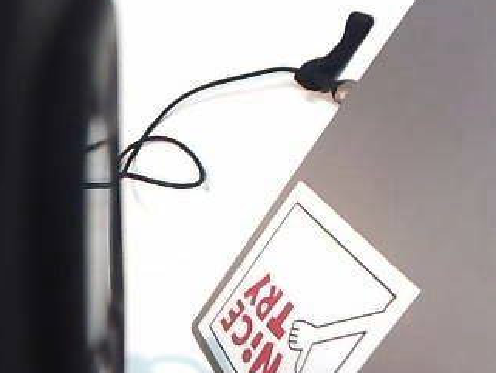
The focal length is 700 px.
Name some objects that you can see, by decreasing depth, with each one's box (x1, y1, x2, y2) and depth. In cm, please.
black cable: [117, 65, 298, 190]; 54.2 cm
black plastic object: [294, 11, 374, 93]; 36.8 cm

